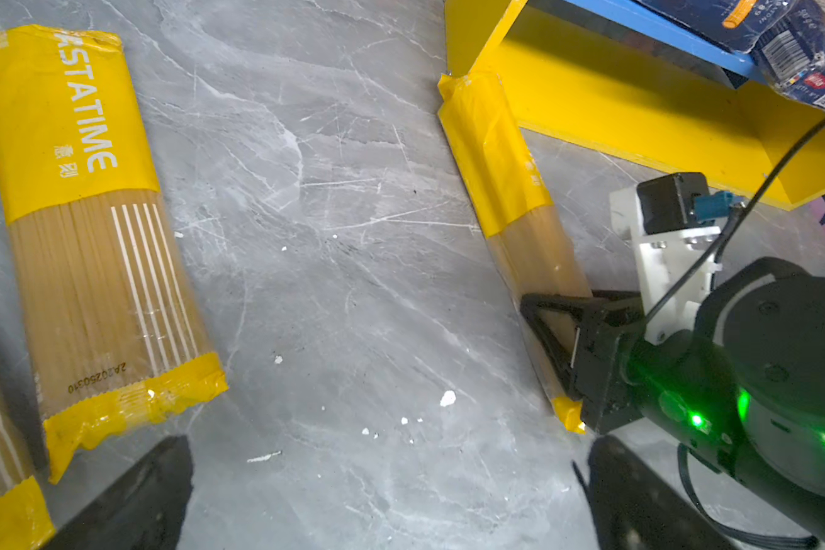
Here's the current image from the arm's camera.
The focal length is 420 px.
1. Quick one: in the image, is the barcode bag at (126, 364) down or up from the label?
Down
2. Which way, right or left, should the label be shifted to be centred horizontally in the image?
Right
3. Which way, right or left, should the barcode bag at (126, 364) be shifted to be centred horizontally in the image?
Right
